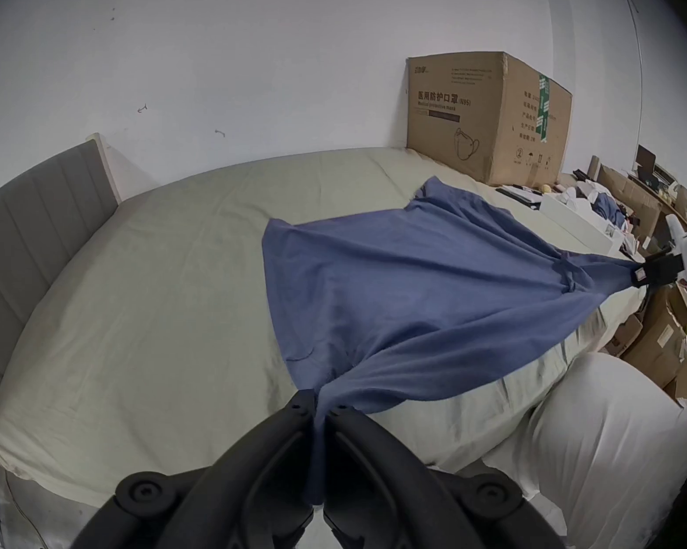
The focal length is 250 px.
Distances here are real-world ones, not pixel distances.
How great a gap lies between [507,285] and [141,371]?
546 mm

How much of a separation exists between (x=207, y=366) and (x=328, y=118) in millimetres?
1161

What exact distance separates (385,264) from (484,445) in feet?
0.928

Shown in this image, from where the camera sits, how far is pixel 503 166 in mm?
747

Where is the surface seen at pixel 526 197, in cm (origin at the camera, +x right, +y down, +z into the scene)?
(62.5, -26.4, 68.1)

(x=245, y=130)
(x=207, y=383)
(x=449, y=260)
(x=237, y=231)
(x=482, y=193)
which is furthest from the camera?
(x=245, y=130)

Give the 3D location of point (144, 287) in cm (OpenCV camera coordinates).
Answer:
(-36.9, 2.1, 36.6)

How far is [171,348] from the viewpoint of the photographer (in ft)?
0.884

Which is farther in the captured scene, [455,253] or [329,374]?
[455,253]

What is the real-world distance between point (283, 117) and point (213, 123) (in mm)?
317

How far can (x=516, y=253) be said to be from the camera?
0.407 m

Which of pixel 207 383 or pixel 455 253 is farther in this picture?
pixel 455 253

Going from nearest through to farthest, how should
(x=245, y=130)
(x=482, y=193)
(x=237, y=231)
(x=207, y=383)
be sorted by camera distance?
(x=207, y=383)
(x=237, y=231)
(x=482, y=193)
(x=245, y=130)

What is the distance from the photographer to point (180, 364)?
9.95 inches

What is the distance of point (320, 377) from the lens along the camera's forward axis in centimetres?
24.0

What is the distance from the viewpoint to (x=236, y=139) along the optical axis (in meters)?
0.960

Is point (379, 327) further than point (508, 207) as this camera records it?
No

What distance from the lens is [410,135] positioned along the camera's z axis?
3.850 feet

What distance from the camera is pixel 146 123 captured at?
29.05 inches

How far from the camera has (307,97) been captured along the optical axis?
37.20 inches

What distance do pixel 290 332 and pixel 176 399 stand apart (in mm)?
163

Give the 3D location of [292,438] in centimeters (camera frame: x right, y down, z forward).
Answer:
(-1.6, 5.4, 6.9)

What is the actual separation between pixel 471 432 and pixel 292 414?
0.223m
